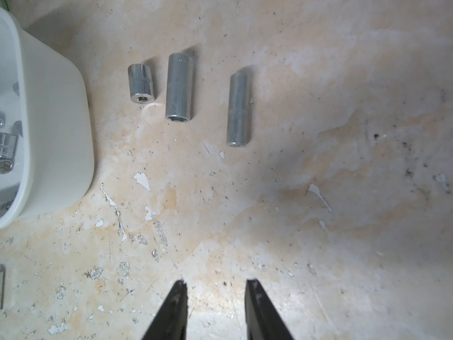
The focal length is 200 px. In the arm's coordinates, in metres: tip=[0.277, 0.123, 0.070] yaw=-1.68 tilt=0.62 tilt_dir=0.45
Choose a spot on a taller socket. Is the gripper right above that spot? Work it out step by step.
Taller socket: at (180, 76)
Where the gripper would land: (240, 251)
Gap right in the image ≈ -0.043 m
Gap up in the image ≈ 0.125 m
Image right, in the arm's axes = (cos(yaw), sin(yaw)) = (cos(-1.68), sin(-1.68)) = (-0.109, -0.994)
Image up, in the arm's axes = (-sin(yaw), cos(yaw)) = (0.994, -0.109)
Move = gap right × image right + gap up × image up = -0.043 × (-0.109, -0.994) + 0.125 × (0.994, -0.109) = (0.129, 0.029) m
Target = tip + move = (0.277, 0.123) + (0.129, 0.029) = (0.406, 0.152) m
Distance to move = √(0.129² + 0.029²) = 0.132 m
Lined up (within 0.02 m)? 0.132 ≥ 0.02, so no
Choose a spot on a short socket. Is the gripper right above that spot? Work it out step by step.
Short socket: at (139, 71)
Where the gripper would land: (240, 251)
Gap right in the image ≈ -0.080 m
Gap up in the image ≈ 0.135 m
Image right, in the arm's axes = (cos(yaw), sin(yaw)) = (cos(-1.68), sin(-1.68)) = (-0.109, -0.994)
Image up, in the arm's axes = (-sin(yaw), cos(yaw)) = (0.994, -0.109)
Move = gap right × image right + gap up × image up = -0.080 × (-0.109, -0.994) + 0.135 × (0.994, -0.109) = (0.143, 0.065) m
Target = tip + move = (0.277, 0.123) + (0.143, 0.065) = (0.420, 0.188) m
Distance to move = √(0.143² + 0.065²) = 0.157 m
Lined up (within 0.02 m)? 0.157 ≥ 0.02, so no
